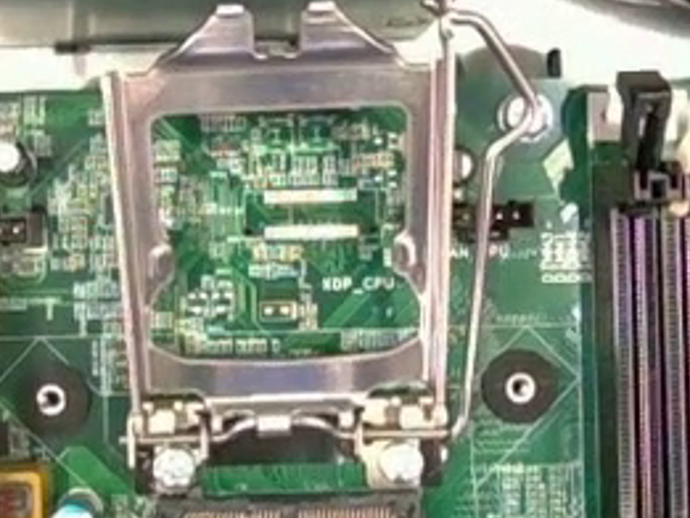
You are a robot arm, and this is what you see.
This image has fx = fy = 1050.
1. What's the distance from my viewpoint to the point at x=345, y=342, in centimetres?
16.9 cm
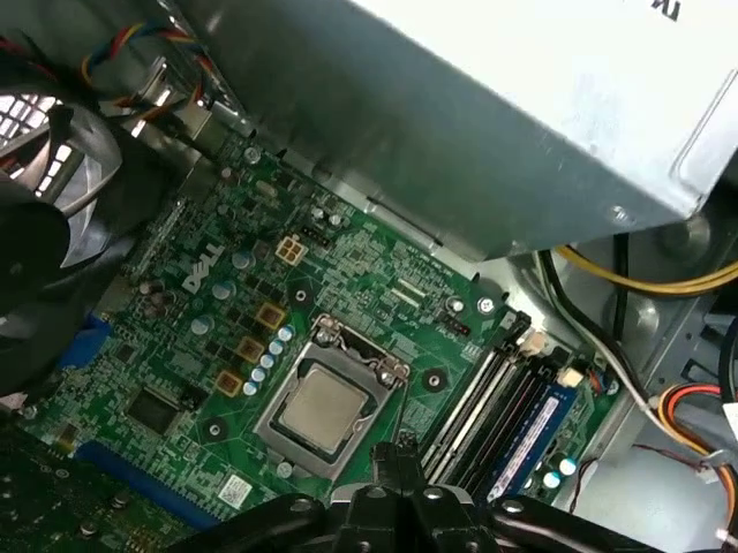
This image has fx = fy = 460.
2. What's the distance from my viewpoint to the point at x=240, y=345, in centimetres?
20.9 cm
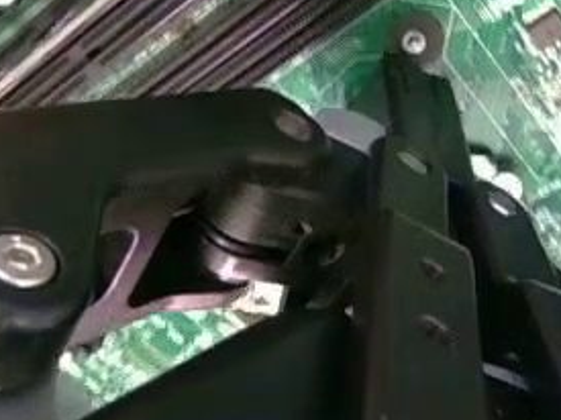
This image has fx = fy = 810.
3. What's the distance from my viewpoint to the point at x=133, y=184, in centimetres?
9.4 cm
